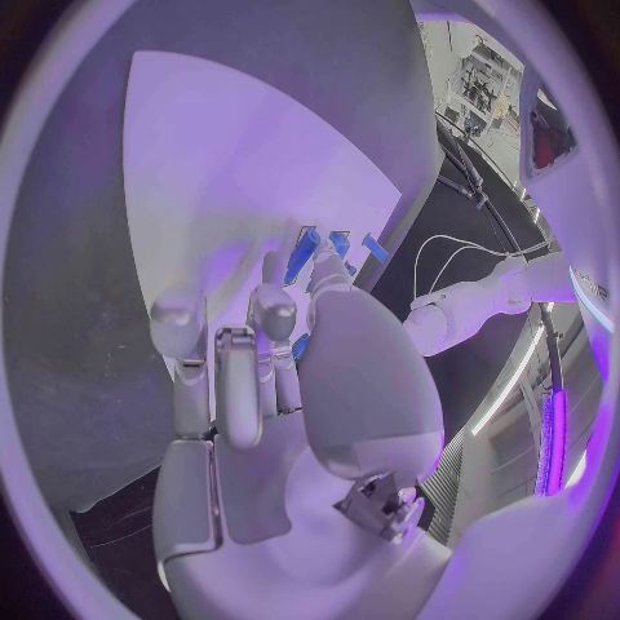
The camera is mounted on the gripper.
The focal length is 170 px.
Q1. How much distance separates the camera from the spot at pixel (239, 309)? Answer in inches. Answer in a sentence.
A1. The spot at pixel (239, 309) appears at a camera distance of 6.2 in.

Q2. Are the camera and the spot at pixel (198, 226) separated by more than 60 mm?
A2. Yes.

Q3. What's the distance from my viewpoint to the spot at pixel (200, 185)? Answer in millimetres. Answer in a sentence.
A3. Seen from the camera, the spot at pixel (200, 185) lies at a depth of 71 mm.

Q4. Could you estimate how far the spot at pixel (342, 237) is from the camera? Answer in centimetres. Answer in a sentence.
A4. In this image, the depth of the spot at pixel (342, 237) is roughly 17.1 cm.

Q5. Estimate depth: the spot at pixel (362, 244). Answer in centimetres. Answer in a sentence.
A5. The range from the camera to the spot at pixel (362, 244) is 27.9 cm.

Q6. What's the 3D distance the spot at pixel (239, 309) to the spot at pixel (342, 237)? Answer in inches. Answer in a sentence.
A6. A straight line from the spot at pixel (239, 309) to the spot at pixel (342, 237) would be 4.6 in long.

